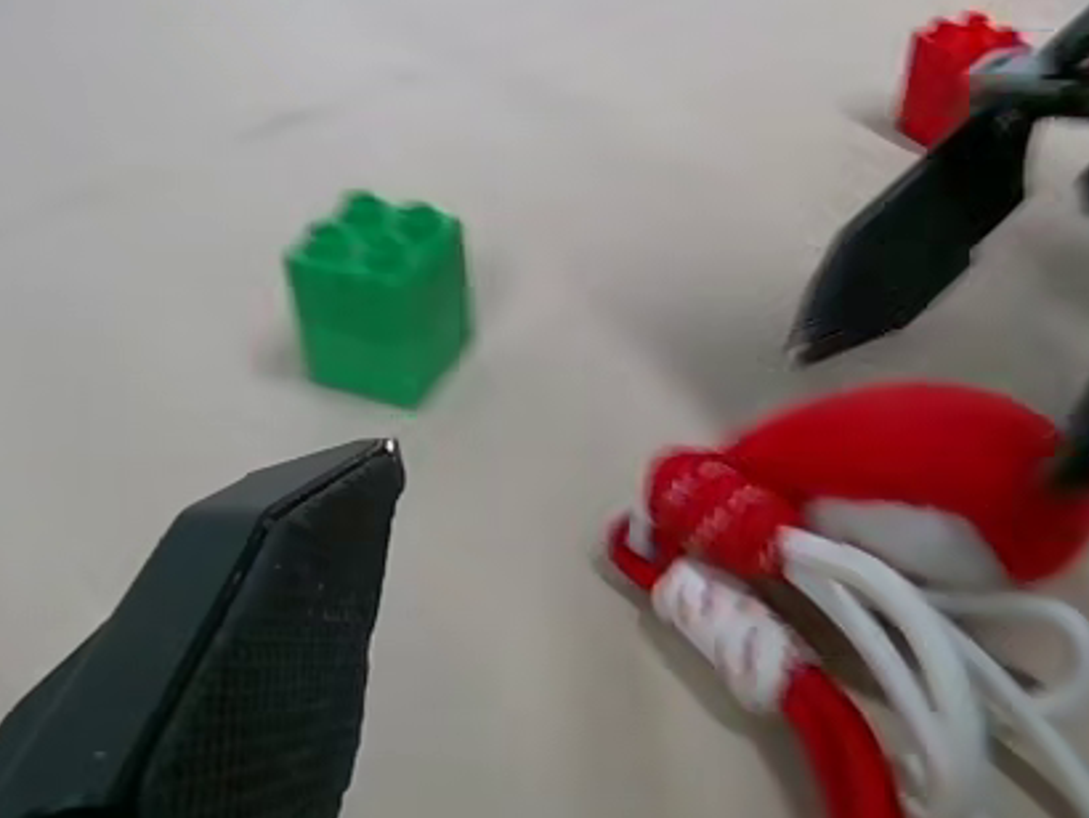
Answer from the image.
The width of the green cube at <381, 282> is 4.1 cm.
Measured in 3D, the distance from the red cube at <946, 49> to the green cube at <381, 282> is 21.5 cm.
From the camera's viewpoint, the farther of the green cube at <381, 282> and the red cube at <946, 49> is the red cube.
